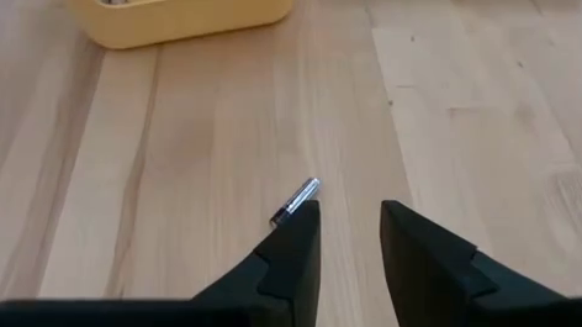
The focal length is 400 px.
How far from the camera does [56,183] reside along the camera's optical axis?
0.911 ft

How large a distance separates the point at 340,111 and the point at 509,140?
13.6cm

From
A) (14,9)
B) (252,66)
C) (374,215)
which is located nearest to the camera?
(374,215)

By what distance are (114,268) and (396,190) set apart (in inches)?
7.43

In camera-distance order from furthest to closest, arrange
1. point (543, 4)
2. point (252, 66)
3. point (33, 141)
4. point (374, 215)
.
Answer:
point (543, 4), point (252, 66), point (33, 141), point (374, 215)

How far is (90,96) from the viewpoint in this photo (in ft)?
1.039

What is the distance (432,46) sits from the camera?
360 millimetres

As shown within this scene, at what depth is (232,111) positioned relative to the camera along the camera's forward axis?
0.314 meters

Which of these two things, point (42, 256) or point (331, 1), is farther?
point (331, 1)

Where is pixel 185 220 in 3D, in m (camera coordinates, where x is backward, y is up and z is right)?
(-0.267, -0.037, -0.068)

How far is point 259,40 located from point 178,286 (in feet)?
0.714

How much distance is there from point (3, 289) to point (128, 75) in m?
0.171

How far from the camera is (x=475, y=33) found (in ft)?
1.218

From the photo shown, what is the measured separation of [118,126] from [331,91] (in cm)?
16.5

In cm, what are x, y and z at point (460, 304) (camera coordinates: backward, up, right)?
(-6.0, -2.1, 2.6)

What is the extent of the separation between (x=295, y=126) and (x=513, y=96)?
0.192m

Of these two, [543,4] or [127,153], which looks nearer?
[127,153]

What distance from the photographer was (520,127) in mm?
314

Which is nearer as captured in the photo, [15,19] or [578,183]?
[578,183]

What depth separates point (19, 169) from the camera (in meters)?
0.282

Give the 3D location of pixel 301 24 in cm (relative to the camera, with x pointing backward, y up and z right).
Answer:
(-37.0, 13.0, 1.0)

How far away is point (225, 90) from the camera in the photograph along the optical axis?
0.325m

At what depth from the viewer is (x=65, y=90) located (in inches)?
12.55
